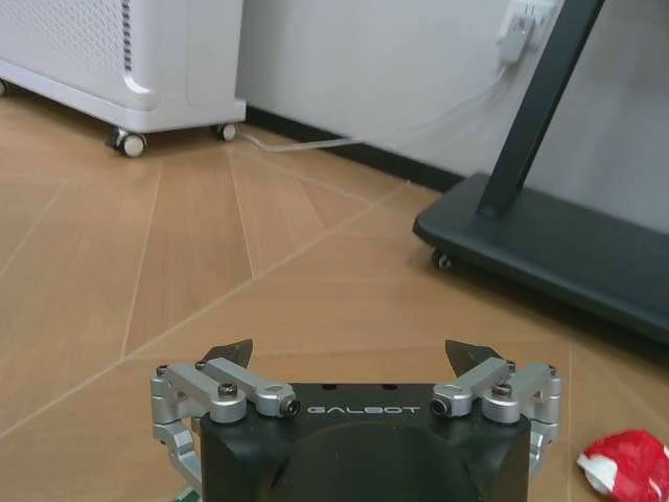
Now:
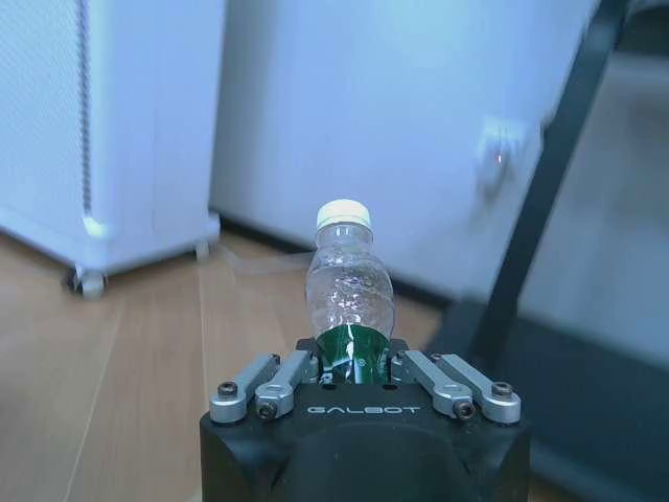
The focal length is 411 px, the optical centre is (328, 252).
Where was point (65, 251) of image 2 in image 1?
[107, 116]
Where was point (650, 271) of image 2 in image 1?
[658, 141]
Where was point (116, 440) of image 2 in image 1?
[174, 249]
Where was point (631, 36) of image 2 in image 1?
out of view
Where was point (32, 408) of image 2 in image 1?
[101, 224]
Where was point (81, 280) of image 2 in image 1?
[122, 139]
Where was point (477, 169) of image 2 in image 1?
[498, 44]
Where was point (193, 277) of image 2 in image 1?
[223, 153]
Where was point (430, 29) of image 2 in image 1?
out of view
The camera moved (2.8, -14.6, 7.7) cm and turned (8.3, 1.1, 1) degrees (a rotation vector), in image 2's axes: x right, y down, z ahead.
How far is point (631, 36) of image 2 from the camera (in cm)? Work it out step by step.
Match in image 1: out of view, so can't triangulate
Depth by eye ~ 52.3 cm
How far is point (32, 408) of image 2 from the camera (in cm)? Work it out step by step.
Match in image 1: (101, 224)
Lens distortion: small
With the camera's turn undone = (101, 224) rotated by (-8.3, -1.1, -1) degrees = (90, 288)
Parallax in y = 288 - 408 = -120 px
Pixels from centre = 288 - 252 = 36 px
Depth = (focal length * move down - pixels from centre * move ahead) / parallax = (411 * (-14.6) - 36 * 7.7) / (-120) = (-6000.6 - 277.2) / (-120) = -6277.8 / (-120) = 52.3 cm
